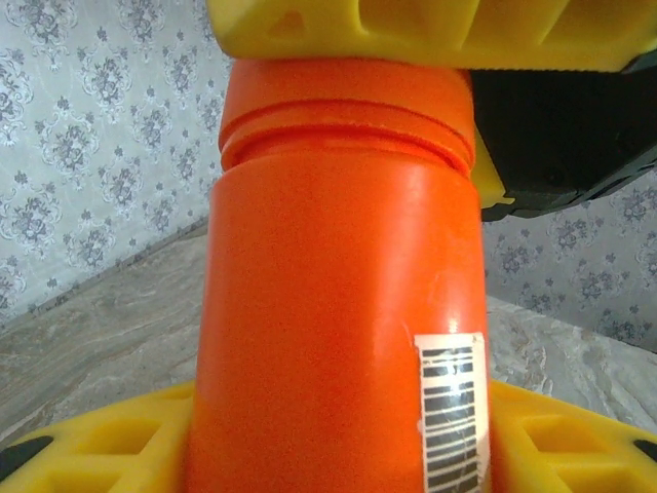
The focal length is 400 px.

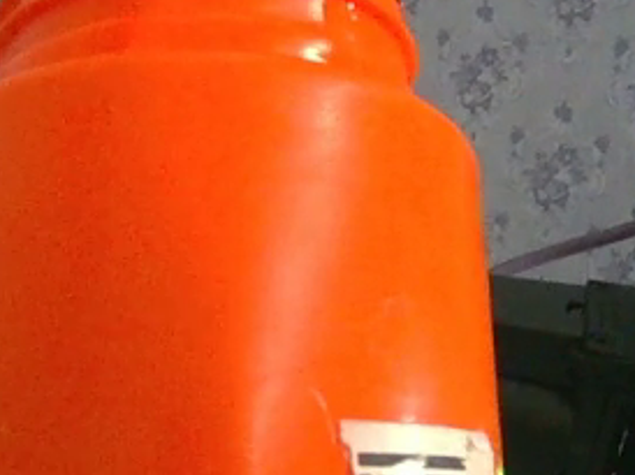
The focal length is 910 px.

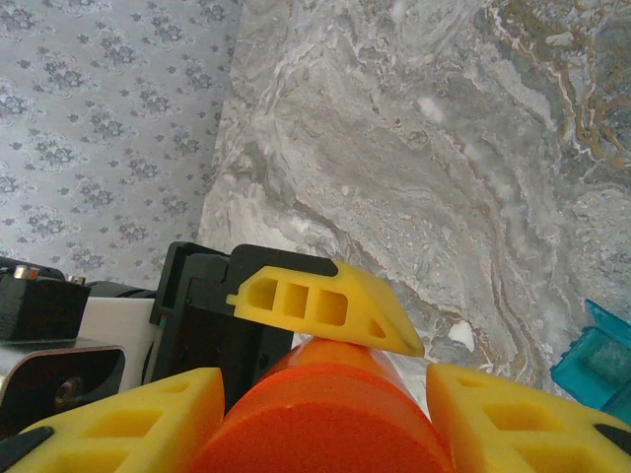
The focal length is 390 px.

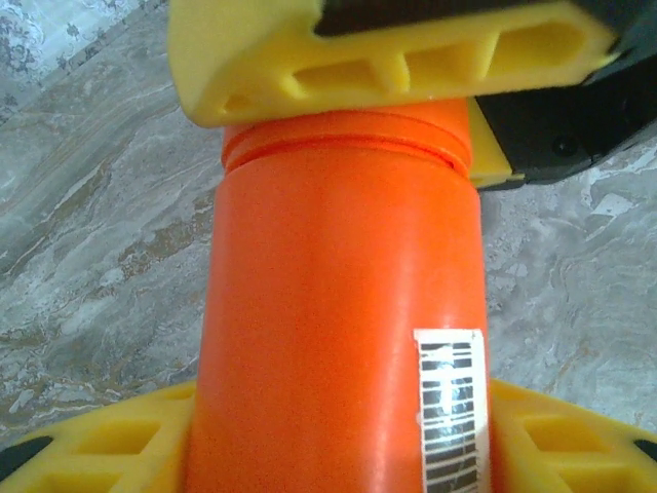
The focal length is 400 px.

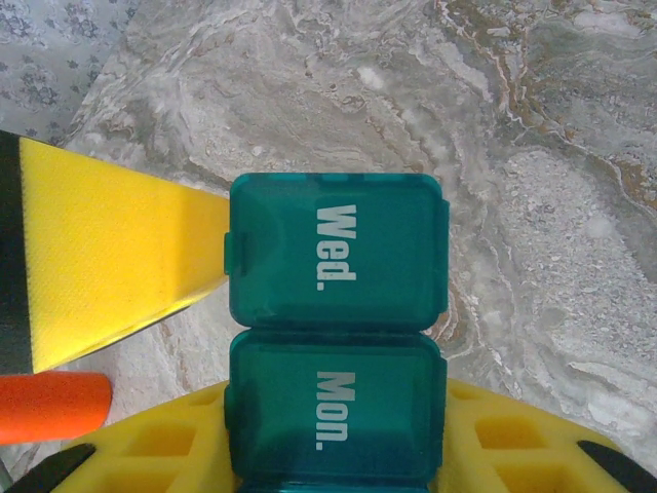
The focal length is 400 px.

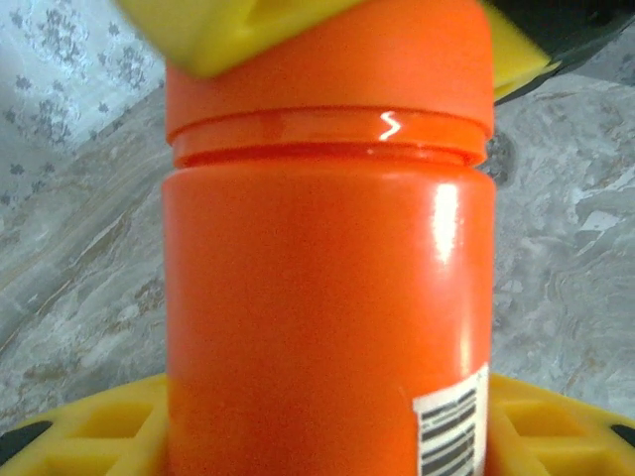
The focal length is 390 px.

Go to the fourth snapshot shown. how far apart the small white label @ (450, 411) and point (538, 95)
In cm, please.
8.8 centimetres.

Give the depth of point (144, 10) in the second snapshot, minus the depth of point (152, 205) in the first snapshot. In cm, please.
-50.1 centimetres.

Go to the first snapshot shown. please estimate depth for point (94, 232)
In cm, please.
50.0 centimetres.

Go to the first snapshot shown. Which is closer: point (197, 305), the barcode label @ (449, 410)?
The barcode label @ (449, 410).

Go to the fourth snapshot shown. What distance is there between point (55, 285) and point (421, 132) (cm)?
31.9 centimetres.

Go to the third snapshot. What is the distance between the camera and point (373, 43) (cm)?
37.4 centimetres.

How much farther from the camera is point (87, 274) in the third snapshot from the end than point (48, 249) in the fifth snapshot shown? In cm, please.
21.5 centimetres.

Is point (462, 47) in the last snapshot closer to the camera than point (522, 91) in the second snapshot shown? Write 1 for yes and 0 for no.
1

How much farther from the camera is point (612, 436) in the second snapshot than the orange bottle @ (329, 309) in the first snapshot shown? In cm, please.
24.0 centimetres.

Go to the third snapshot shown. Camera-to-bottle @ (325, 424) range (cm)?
6.0 centimetres.

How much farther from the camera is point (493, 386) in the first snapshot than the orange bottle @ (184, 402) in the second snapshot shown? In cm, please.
2.4 centimetres.

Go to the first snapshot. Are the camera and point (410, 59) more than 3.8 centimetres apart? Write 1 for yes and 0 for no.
1

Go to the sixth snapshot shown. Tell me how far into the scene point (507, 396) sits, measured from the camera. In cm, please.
7.0 centimetres.

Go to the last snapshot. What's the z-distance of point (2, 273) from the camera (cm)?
34.0 centimetres.

